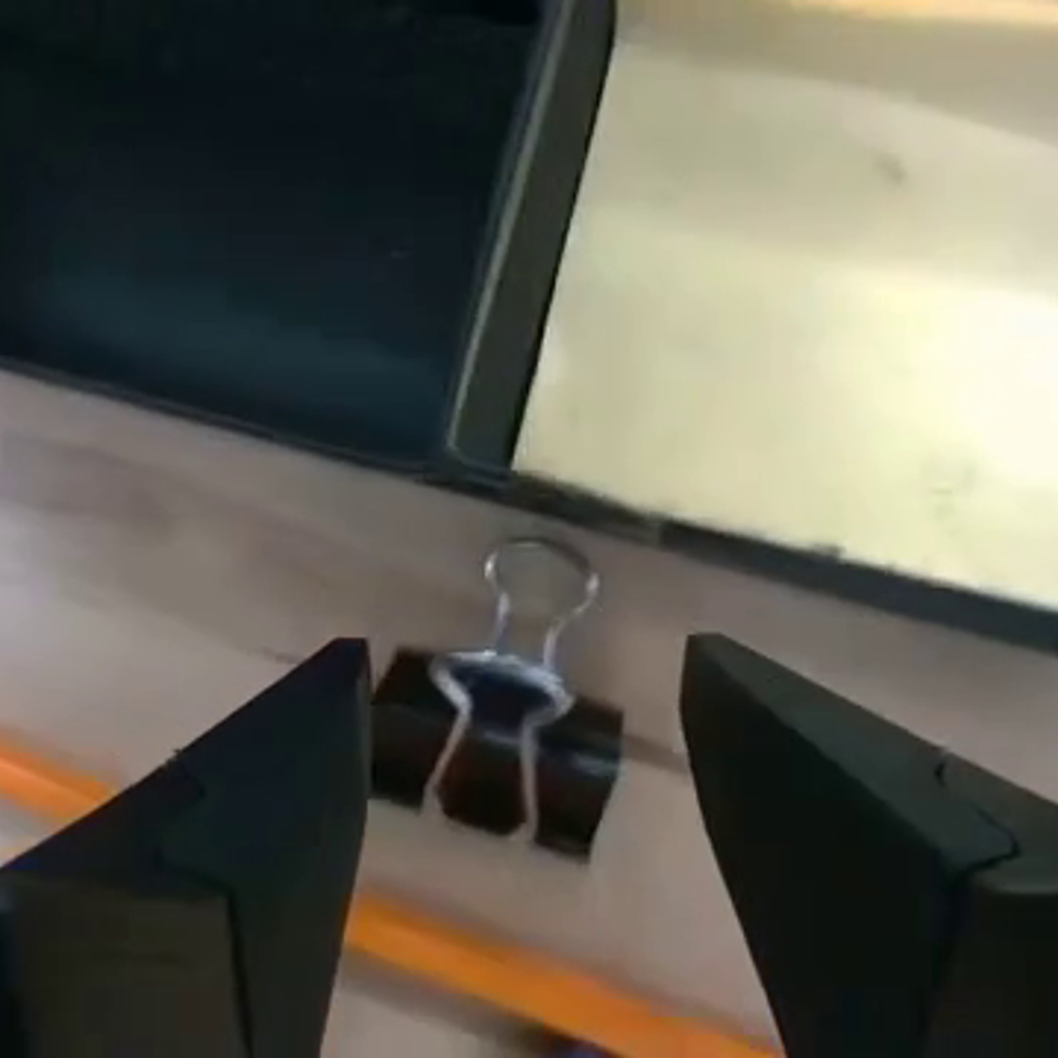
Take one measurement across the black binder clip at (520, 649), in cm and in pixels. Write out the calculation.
Physical size ≈ 4.1 cm
Opposite edges: (470, 823), (552, 541)
Size in pixels = √((552 - 470)² + (823 - 541)²) = 294 px
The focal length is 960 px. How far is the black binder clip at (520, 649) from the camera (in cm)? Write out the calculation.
Distance = focal length × physical size / size in pixels = 960 × 4.1 / 294 = 13.4 cm
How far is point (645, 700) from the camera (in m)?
0.13
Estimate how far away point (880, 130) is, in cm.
12.6
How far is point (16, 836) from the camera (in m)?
0.15
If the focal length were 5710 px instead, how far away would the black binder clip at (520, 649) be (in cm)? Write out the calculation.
Distance = focal length × physical size / size in pixels = 5710 × 4.1 / 294 = 79.6 cm
